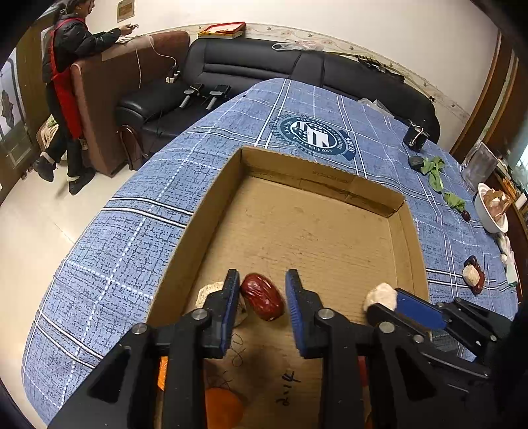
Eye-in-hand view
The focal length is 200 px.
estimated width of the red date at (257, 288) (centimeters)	2
